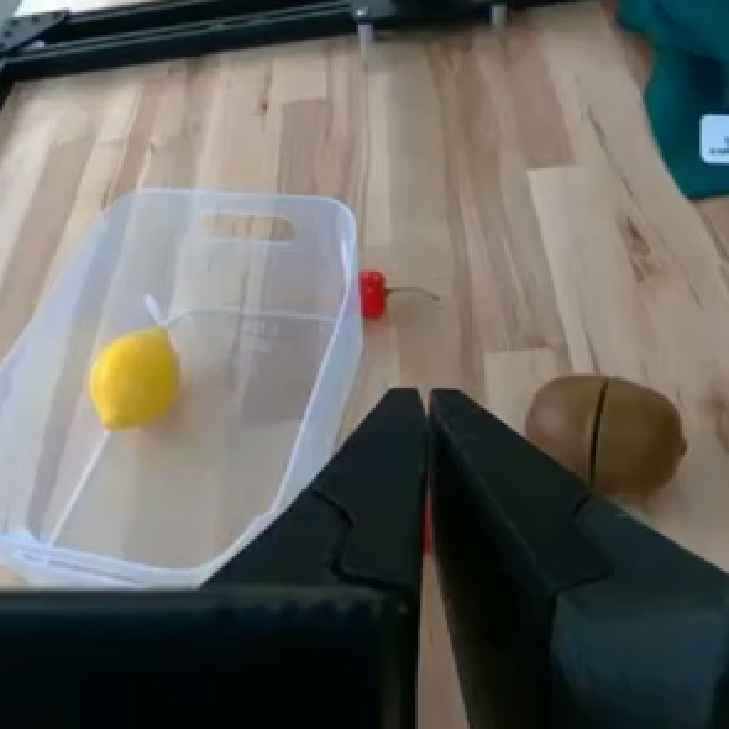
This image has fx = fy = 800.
The physical width of the yellow lemon at column 132, row 376 comes out to 4.8 centimeters.
For the brown kiwi at column 604, row 428 versus the small red cherry at column 371, row 290, the deeper object is the small red cherry.
Taking depth into account, the brown kiwi at column 604, row 428 and the small red cherry at column 371, row 290 are 16.5 centimeters apart.
